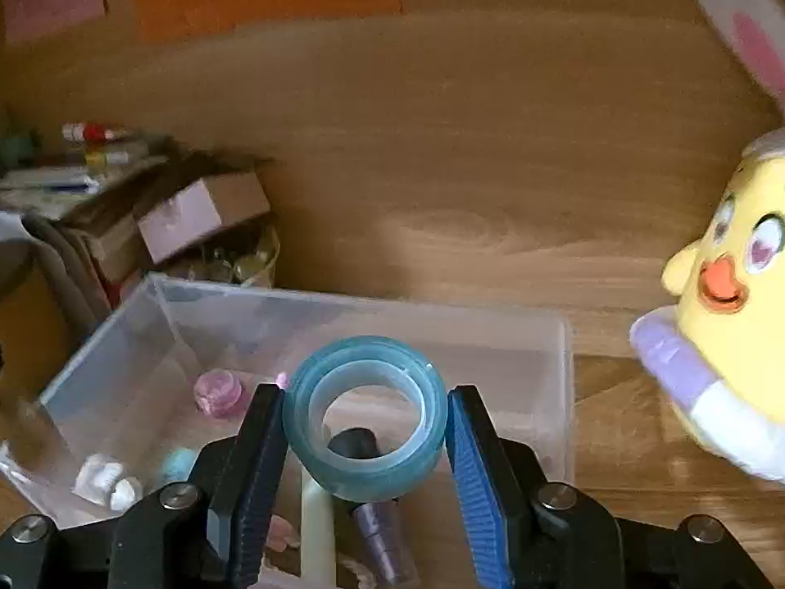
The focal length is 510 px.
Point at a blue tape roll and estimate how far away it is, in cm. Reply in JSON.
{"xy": [342, 367], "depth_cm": 12.6}
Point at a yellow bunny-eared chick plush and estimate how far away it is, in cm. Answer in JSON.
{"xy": [779, 359], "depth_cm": 16.6}
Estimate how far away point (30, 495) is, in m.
0.21
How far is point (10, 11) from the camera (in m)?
0.35
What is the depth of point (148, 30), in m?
0.34
